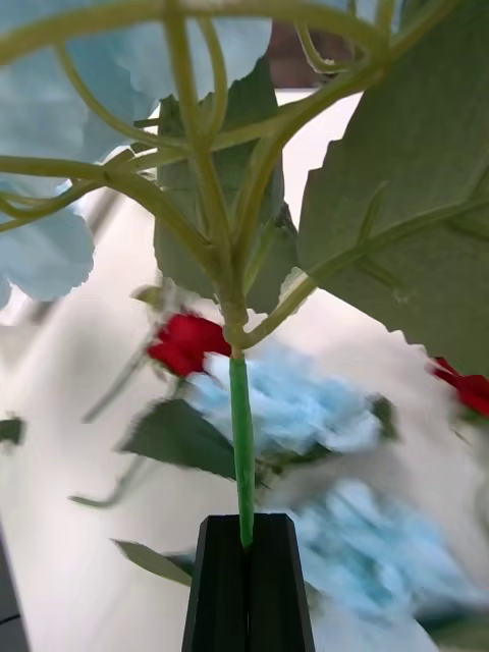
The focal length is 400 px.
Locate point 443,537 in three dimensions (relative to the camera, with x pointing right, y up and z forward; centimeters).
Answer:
(13.0, -13.4, 25.3)

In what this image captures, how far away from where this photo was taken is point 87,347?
1.965 feet

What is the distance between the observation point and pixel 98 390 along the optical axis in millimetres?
542

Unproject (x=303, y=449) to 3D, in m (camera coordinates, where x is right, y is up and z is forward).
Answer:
(0.040, -0.077, 0.251)

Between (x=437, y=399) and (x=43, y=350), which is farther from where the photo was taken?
(x=43, y=350)

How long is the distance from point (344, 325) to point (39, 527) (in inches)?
18.22

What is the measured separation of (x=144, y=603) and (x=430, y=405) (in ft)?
1.035

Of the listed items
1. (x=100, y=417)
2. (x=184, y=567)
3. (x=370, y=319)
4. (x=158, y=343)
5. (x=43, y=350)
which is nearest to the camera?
(x=184, y=567)

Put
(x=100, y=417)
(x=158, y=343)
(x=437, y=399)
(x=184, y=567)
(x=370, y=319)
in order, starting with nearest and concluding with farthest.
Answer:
1. (x=184, y=567)
2. (x=437, y=399)
3. (x=370, y=319)
4. (x=158, y=343)
5. (x=100, y=417)

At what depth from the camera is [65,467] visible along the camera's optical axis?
52.2cm

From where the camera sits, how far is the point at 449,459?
26.7 cm

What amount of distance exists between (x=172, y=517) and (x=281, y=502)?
124 mm

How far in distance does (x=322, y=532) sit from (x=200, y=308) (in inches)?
12.00

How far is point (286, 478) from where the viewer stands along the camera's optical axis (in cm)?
33.2

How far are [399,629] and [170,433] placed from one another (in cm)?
14.8

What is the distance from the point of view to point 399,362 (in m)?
0.312

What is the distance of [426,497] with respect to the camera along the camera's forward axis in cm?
26.7

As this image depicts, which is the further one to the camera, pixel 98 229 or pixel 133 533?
pixel 98 229

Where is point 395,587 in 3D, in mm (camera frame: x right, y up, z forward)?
(75, -125, 191)

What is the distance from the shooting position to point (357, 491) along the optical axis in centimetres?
23.8

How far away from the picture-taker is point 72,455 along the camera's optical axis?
20.56 inches

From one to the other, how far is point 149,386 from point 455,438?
33.2cm

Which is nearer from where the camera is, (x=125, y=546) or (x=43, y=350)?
(x=125, y=546)
